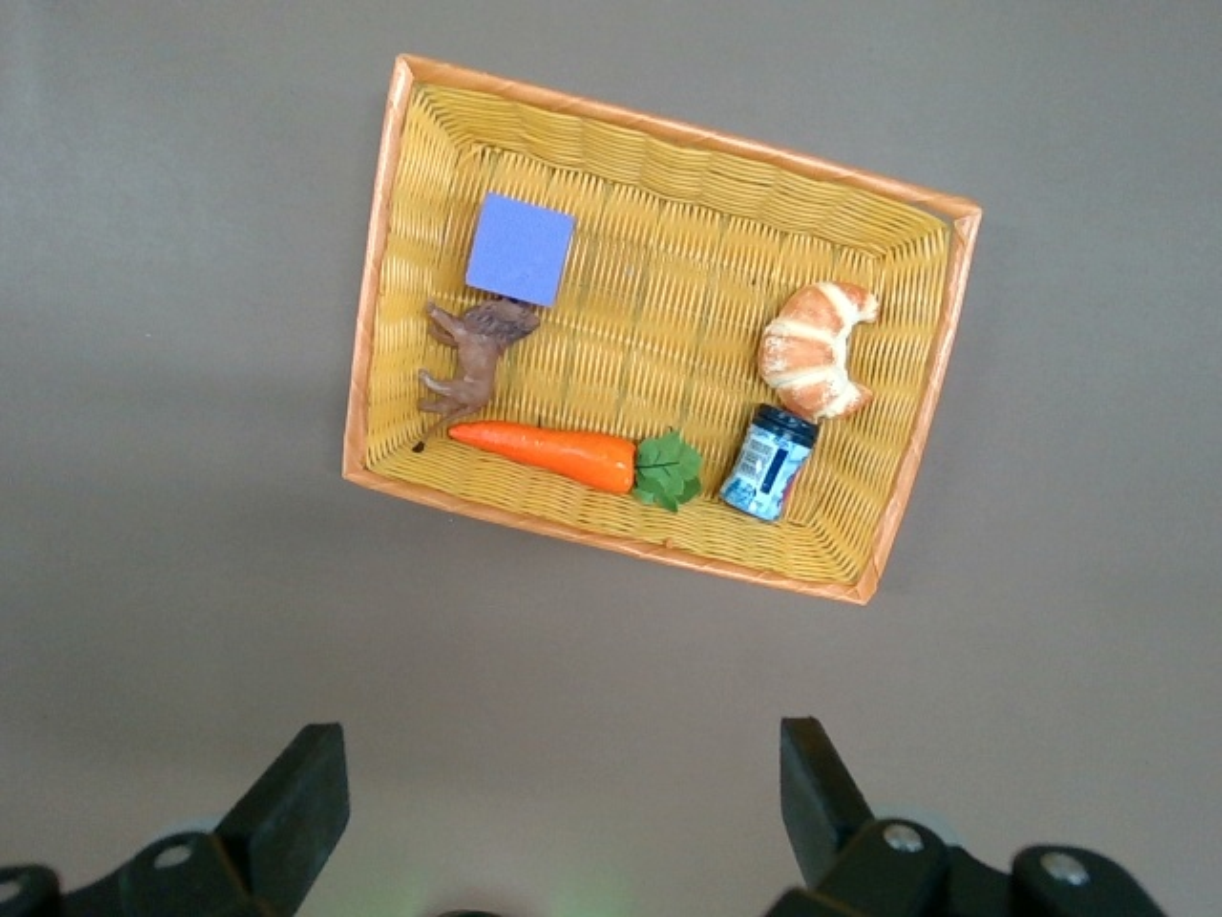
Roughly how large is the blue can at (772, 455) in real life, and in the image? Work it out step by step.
Real size ≈ 7.8 cm
Edge pixels: (747, 513), (791, 413)
Apparent size = √((791 − 747)² + (513 − 413)²) = 109 px
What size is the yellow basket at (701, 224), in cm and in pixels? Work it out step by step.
Real size ≈ 39.1 cm
Edge pixels: (365, 267), (931, 408)
Apparent size = √((931 − 365)² + (408 − 267)²) = 583 px
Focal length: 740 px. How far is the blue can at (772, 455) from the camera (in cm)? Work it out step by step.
Distance from the camera = focal length × real size ÷ apparent size = 740 × 7.8 ÷ 109 = 53.0 cm
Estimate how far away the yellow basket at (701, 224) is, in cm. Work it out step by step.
Distance from the camera = focal length × real size ÷ apparent size = 740 × 39.1 ÷ 583 = 49.6 cm
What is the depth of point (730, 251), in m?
0.542
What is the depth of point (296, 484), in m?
0.577
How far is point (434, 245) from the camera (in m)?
0.530
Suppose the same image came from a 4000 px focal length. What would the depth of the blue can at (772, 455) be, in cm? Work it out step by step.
Distance from the camera = focal length × real size ÷ apparent size = 4000 × 7.8 ÷ 109 = 286.2 cm
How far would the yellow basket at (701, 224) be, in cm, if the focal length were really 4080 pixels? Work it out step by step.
Distance from the camera = focal length × real size ÷ apparent size = 4080 × 39.1 ÷ 583 = 273.6 cm
